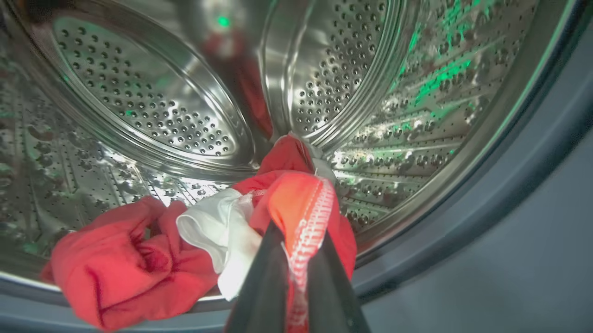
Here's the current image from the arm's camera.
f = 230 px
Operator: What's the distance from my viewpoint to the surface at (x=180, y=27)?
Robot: 291 mm
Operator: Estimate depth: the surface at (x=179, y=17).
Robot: 282 mm
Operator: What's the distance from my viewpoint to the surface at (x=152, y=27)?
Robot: 286 mm
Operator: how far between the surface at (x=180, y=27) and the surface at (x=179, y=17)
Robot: 12 mm
